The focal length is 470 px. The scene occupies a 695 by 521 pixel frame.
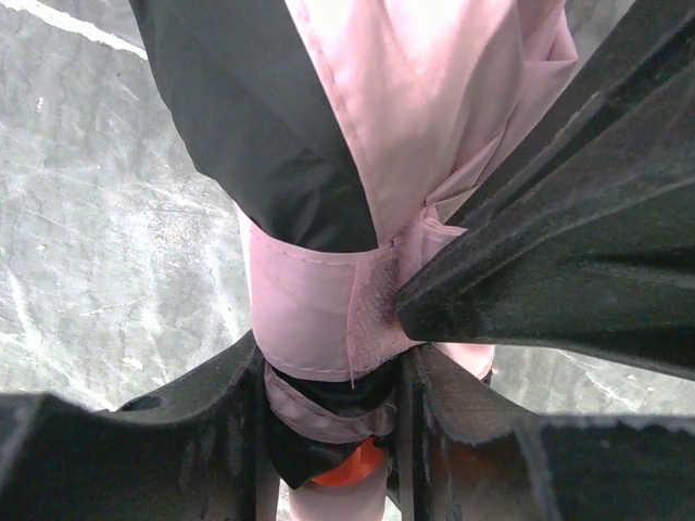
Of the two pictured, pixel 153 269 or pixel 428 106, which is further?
pixel 153 269

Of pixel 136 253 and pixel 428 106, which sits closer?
pixel 428 106

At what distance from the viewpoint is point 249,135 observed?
74 millimetres

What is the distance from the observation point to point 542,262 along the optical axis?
0.217 feet

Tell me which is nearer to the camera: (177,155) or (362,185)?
(362,185)

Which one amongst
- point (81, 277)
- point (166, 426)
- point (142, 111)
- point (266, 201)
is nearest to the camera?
point (166, 426)

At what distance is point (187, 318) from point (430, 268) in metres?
0.11

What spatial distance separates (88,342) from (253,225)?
4.45 inches

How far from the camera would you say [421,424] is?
8.5 cm

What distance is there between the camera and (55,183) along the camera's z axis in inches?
5.69

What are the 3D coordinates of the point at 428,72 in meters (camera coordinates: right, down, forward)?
(0.011, -0.026, 0.066)

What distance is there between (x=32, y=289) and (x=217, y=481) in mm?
124

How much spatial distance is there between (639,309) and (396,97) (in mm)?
49

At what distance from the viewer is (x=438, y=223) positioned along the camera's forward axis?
3.23 inches

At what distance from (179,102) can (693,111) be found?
2.90 inches

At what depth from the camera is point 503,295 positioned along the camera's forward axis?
7.5 cm

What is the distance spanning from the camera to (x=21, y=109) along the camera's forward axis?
0.448 ft

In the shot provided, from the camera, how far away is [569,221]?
0.06m

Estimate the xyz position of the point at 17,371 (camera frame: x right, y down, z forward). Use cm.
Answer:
(-12.0, 4.0, 17.3)

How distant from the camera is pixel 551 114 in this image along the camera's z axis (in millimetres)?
68

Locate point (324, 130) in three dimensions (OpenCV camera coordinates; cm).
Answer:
(-0.3, -1.9, 6.7)

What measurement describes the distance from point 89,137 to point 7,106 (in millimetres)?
24

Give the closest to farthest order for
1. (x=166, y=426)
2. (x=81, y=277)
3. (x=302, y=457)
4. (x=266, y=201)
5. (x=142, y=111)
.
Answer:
(x=166, y=426) < (x=266, y=201) < (x=302, y=457) < (x=142, y=111) < (x=81, y=277)
